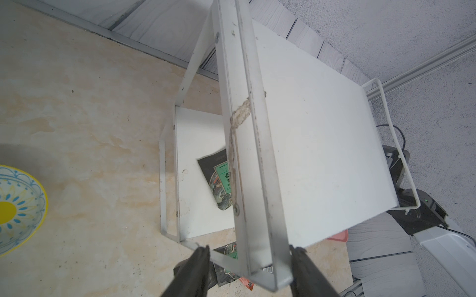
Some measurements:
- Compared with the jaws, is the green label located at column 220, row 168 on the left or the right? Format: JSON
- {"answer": "left"}
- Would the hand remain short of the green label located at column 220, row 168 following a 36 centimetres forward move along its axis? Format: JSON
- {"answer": false}
